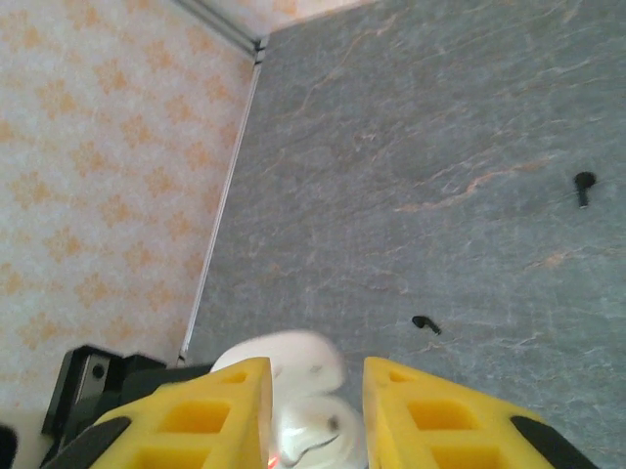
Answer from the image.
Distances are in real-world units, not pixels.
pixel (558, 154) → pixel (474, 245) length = 0.12 metres
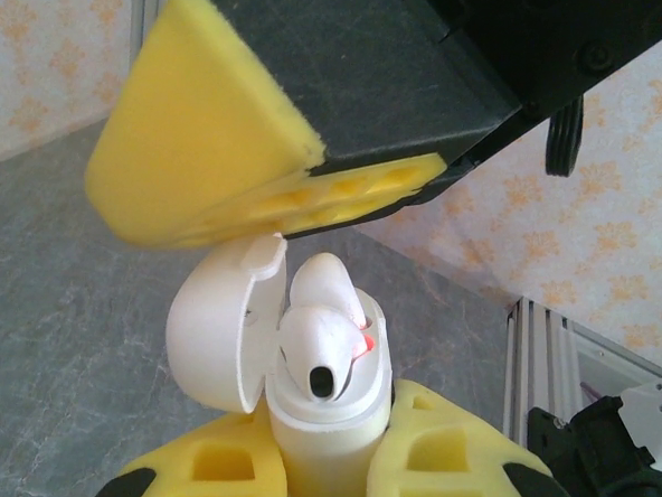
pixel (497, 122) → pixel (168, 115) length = 0.06 metres
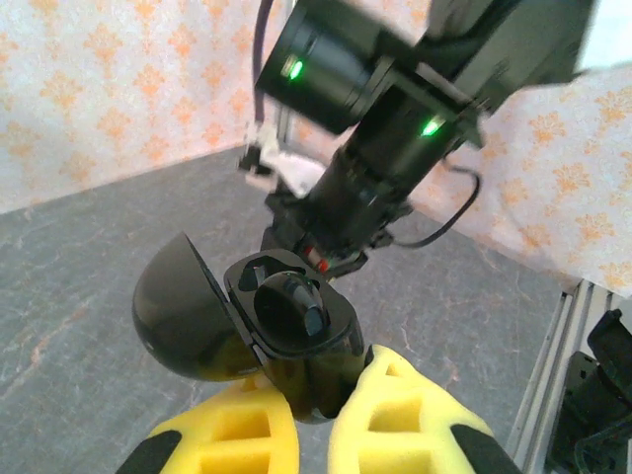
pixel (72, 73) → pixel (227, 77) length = 0.30 metres
